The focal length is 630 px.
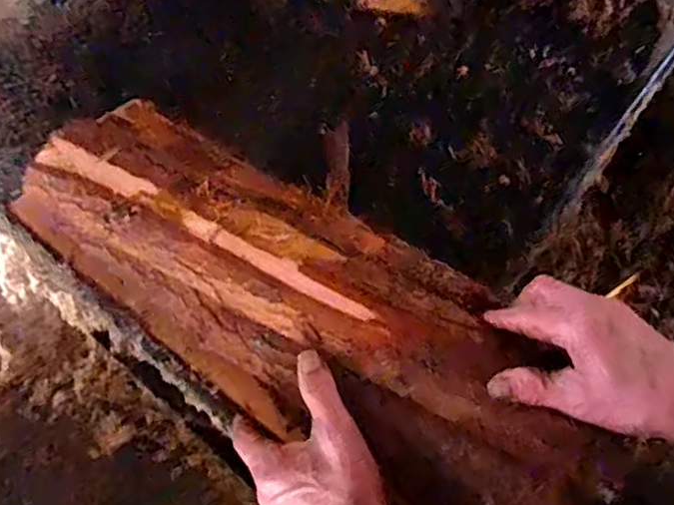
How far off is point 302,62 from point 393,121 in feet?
0.380

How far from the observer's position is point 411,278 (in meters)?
0.487

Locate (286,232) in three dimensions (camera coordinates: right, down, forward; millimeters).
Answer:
(-37, -17, 488)

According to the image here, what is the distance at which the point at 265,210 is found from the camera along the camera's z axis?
0.504 metres

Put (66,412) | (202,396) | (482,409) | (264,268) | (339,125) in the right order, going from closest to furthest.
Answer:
1. (482,409)
2. (264,268)
3. (202,396)
4. (339,125)
5. (66,412)

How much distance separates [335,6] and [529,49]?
20.1cm

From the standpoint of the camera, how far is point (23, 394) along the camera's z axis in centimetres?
146.1

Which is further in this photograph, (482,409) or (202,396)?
(202,396)

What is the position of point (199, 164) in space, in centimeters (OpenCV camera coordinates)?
(-11.2, -7.5, 52.8)

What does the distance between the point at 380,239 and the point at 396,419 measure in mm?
148

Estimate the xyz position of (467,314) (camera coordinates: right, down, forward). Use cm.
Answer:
(9.8, 4.5, 46.2)

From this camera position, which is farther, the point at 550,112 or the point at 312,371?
the point at 550,112

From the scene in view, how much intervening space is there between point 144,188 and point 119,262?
0.208ft

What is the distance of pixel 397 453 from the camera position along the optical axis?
44.5 centimetres

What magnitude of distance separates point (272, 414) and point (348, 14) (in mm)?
393

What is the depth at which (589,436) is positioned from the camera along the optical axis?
0.409m

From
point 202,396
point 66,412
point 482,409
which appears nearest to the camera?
point 482,409

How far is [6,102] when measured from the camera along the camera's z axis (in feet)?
2.099

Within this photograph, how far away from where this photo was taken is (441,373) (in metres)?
0.433

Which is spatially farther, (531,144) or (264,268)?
(531,144)

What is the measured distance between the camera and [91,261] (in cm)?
53.3

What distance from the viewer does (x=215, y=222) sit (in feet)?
1.607

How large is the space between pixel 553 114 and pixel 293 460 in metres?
0.375
